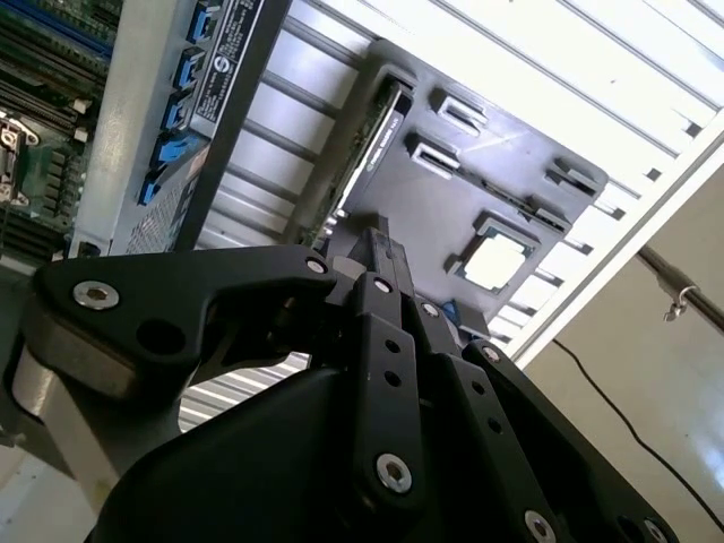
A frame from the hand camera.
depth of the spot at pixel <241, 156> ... 35.8 cm.
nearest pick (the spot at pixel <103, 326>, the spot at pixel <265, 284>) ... The spot at pixel <103, 326>.
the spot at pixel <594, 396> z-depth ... 171.6 cm.
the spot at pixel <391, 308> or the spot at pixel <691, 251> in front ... The spot at pixel <391, 308>.
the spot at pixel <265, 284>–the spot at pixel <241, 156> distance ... 28.9 cm.
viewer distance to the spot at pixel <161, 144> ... 20.6 cm.
